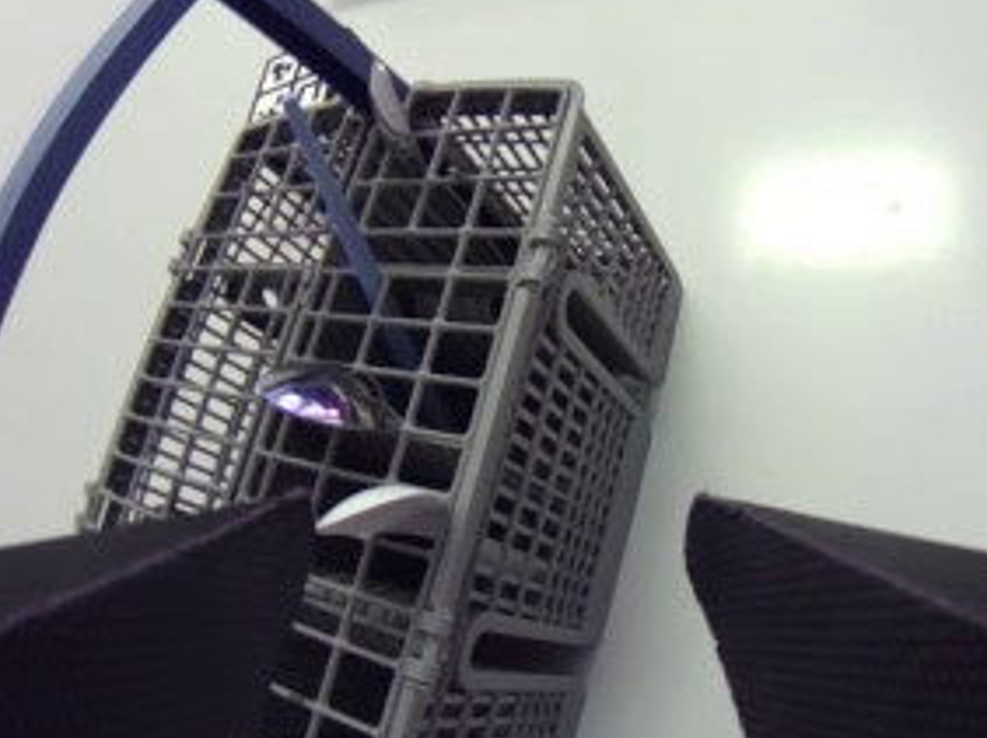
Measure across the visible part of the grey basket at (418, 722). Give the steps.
True size ≈ 18.2 cm
Edges: (133, 378), (632, 517)
Size in the image = √((632 − 133)² + (517 − 378)²) = 518 px
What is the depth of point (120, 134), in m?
0.621
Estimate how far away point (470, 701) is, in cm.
19.5
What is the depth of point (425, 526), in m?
0.180
